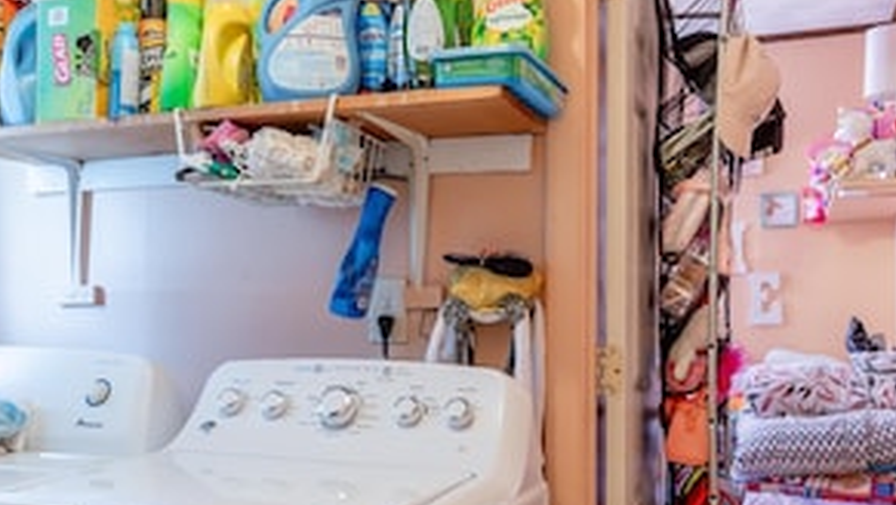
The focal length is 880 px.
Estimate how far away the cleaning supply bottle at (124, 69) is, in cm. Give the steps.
Endpoints: (127, 20), (123, 117)
Physical span ~ 17.9 cm
Apparent span = sqrt((127 - 123)**2 + (117 - 20)**2) = 97 px
Distance from the camera = focal length * physical span / apparent span = 880 * 17.9 / 97 = 162.4 cm
